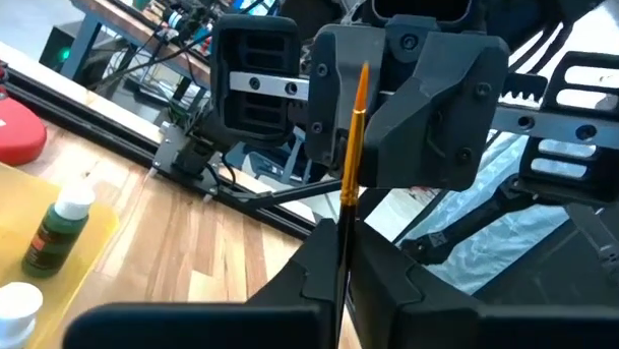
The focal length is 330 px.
The spot at (498, 267) and the spot at (16, 83): which of them is farther from the lens?
A: the spot at (16, 83)
B: the spot at (498, 267)
B
what is distance of the spot at (44, 151) to the camera
A: 0.466 m
B: 0.232 m
C: 0.932 m
D: 1.867 m
A
quick q: the spot at (517, 276) farther from cam than the spot at (530, 30)?
A: Yes
B: No
A
camera distance: the spot at (43, 256) less than the spot at (443, 23)?
A: Yes
B: No
B
